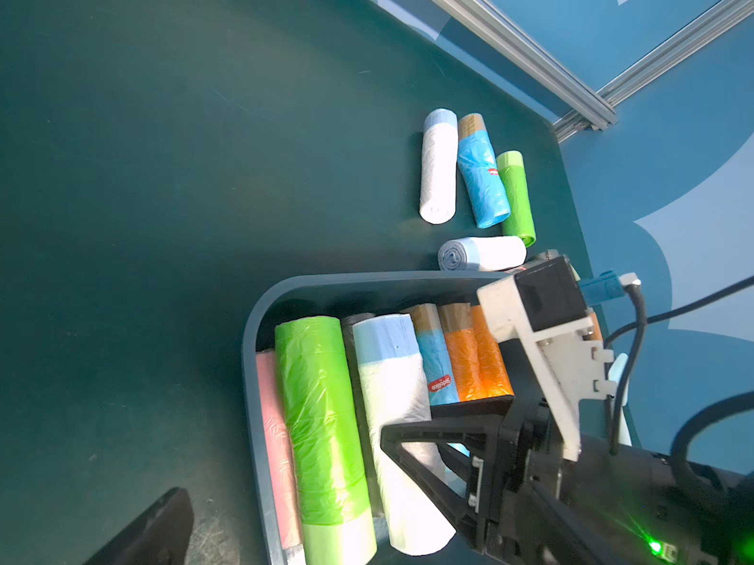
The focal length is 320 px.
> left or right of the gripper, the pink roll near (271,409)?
left
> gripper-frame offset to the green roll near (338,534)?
0.7 centimeters to the left / 10.5 centimeters down / 4.9 centimeters forward
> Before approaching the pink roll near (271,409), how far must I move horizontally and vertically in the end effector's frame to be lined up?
5.2 centimeters to the left / 6.4 centimeters down
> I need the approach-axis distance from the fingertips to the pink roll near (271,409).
10.1 centimeters
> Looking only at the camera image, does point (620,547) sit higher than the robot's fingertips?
no
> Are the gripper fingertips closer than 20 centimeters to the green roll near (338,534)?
yes
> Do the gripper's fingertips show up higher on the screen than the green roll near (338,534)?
yes
